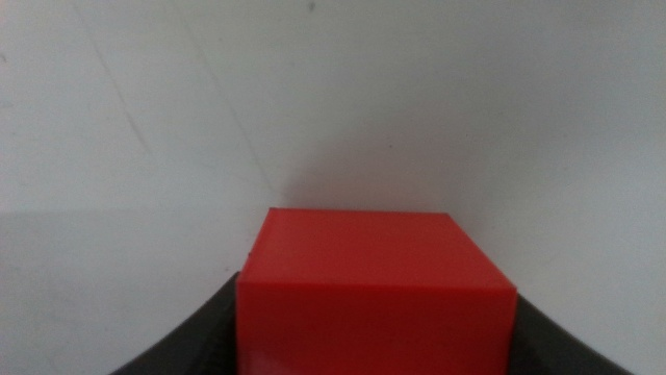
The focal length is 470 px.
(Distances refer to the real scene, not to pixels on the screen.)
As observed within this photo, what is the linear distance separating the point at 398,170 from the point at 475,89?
3.0 cm

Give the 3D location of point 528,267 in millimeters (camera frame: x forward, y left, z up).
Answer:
(137, -59, -22)

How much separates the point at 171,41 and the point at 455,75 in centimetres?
7.6

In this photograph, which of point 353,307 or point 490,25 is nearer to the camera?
point 353,307

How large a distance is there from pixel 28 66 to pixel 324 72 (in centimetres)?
7.6

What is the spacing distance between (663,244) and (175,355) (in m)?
0.14

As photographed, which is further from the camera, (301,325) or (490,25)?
(490,25)

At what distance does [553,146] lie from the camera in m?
0.13

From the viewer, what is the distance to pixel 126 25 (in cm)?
12.1

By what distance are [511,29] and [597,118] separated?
35 millimetres

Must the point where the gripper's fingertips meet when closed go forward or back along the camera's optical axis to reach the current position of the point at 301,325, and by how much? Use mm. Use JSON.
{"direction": "back", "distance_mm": 29}

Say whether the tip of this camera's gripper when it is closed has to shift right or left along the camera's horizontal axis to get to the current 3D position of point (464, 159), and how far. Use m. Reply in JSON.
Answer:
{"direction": "right", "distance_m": 0.031}

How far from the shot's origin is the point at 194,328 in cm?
8.8

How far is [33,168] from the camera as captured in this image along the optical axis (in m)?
0.13

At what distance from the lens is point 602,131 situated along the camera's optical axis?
0.435 feet

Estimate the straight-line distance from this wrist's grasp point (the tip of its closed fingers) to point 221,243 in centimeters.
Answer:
4.2

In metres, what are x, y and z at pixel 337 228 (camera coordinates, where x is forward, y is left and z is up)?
(0.118, -0.003, -0.010)

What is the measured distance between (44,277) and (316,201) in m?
0.08

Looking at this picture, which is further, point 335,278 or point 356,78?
point 356,78

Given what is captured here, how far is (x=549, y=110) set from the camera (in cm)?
13.1

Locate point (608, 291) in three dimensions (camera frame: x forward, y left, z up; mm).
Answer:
(140, -84, -30)

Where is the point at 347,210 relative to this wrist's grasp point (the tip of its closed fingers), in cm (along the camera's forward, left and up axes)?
(1.3, 0.1, 2.6)

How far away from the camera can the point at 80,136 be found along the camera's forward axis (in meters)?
0.12

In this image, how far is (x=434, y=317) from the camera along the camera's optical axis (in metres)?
0.09

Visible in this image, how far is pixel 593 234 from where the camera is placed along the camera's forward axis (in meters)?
0.14
